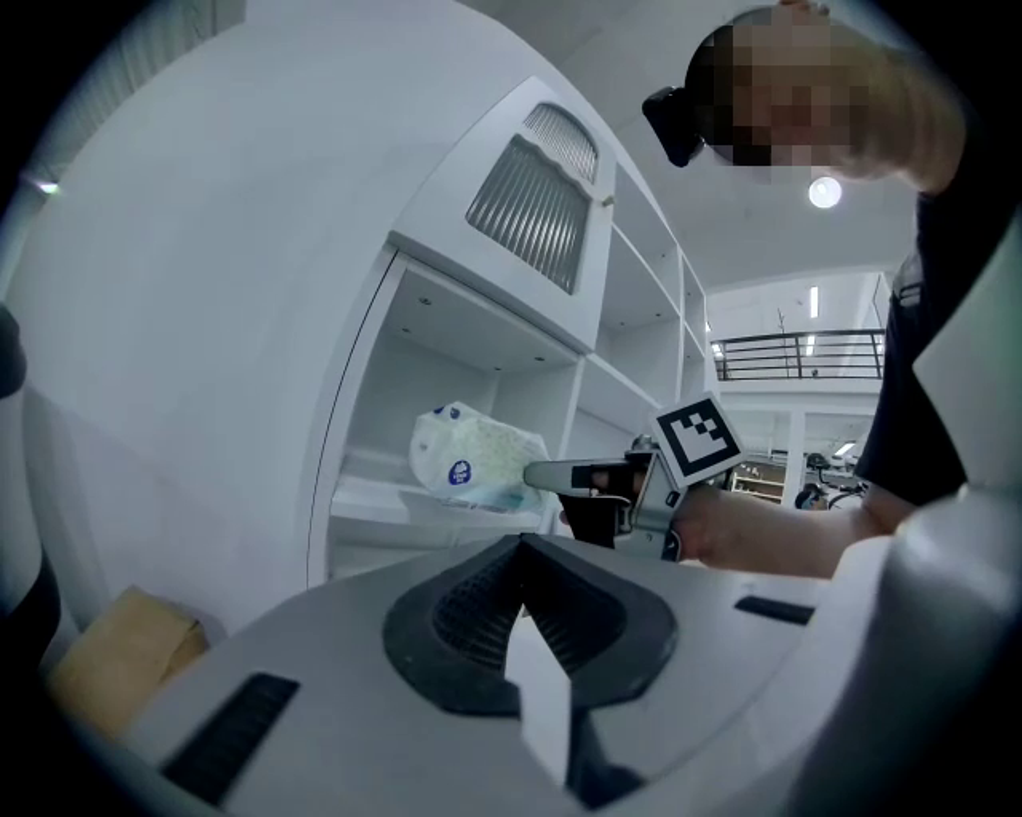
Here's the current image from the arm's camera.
[INFO] the pack at (471, 461) width estimate: 8.7 cm
[INFO] the pack at (471, 461) depth estimate: 21.3 cm
[INFO] the pack at (471, 461) len: 12.4 cm
